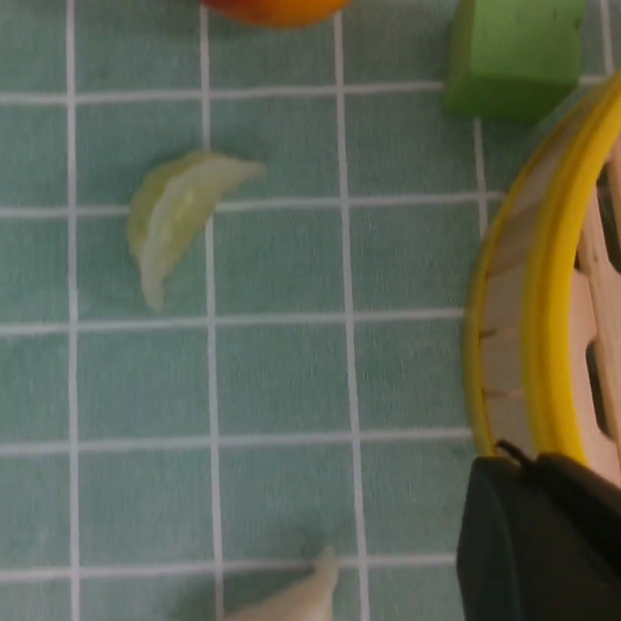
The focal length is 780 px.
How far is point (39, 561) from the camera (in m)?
0.26
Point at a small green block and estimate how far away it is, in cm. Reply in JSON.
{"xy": [511, 51], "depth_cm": 24.4}
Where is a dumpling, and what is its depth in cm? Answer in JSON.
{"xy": [178, 215], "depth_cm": 26.9}
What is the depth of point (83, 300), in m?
0.27
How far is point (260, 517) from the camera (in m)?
0.26
